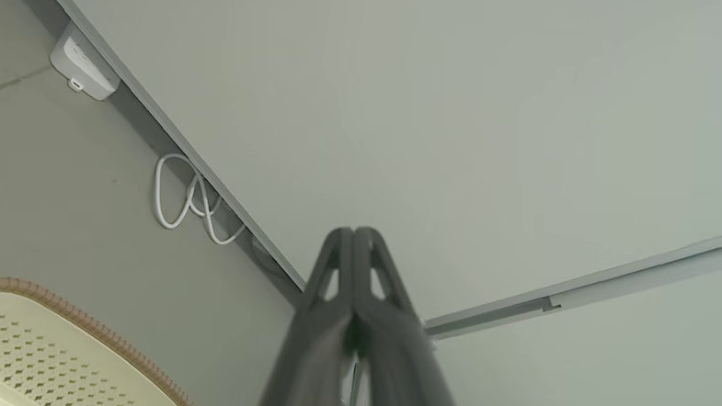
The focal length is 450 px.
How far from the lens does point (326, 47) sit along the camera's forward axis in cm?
61.8

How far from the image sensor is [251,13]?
1.973ft

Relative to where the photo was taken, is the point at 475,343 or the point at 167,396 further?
the point at 475,343

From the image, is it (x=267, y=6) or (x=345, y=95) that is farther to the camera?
(x=345, y=95)

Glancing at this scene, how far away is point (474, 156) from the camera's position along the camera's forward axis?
0.692 meters

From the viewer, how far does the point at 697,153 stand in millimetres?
653

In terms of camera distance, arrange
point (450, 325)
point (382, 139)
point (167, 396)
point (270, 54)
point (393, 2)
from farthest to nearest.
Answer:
1. point (450, 325)
2. point (382, 139)
3. point (270, 54)
4. point (393, 2)
5. point (167, 396)

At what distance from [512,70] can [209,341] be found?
612mm

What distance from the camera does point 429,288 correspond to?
2.844 ft

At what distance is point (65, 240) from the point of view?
570 millimetres

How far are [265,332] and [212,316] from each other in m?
0.137

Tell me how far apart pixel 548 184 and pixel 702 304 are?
41.3 centimetres

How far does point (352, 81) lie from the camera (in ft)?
2.108

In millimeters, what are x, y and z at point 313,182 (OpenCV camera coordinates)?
(-78, -35, 750)

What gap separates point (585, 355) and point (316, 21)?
2.736ft

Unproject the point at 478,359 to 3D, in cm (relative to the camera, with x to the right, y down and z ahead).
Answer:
(25.9, 34.3, 97.8)

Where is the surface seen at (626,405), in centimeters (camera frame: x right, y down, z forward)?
(60.4, 46.1, 99.7)

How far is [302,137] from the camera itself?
702 mm

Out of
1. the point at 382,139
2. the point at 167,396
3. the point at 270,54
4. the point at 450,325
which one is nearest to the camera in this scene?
the point at 167,396

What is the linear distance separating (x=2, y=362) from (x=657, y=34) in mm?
820

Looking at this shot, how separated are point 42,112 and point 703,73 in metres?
0.886

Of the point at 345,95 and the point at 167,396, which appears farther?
the point at 345,95

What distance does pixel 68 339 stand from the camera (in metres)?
0.402
